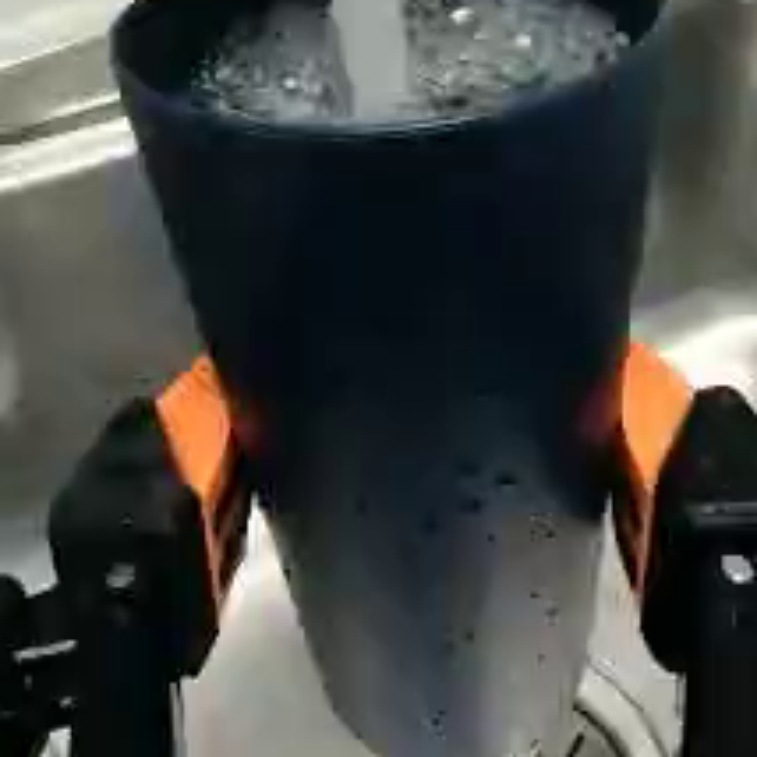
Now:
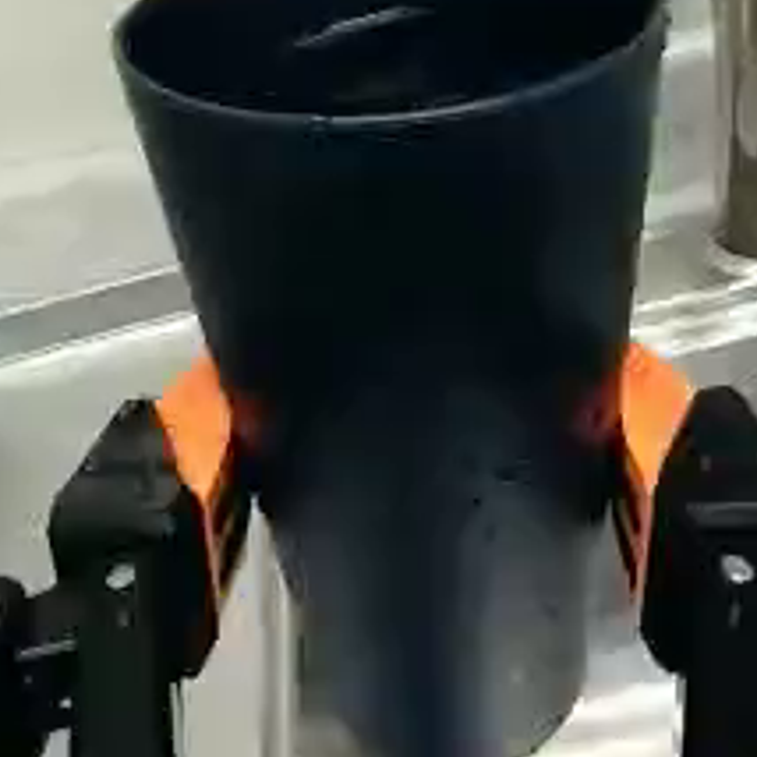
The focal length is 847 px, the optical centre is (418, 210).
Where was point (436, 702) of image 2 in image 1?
moved
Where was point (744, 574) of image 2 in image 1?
on the gripper
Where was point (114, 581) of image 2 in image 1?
on the gripper
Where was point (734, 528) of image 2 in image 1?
on the gripper
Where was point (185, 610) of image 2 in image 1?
on the gripper
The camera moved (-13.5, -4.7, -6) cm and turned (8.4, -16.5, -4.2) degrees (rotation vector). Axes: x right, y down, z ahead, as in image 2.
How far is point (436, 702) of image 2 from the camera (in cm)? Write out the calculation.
Same point in image 1: it moved, so can't triangulate
Depth: about 15.6 cm
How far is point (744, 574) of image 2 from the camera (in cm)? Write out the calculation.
Same point in image 1: it moves with the camera, so can't triangulate
Depth: about 12.1 cm
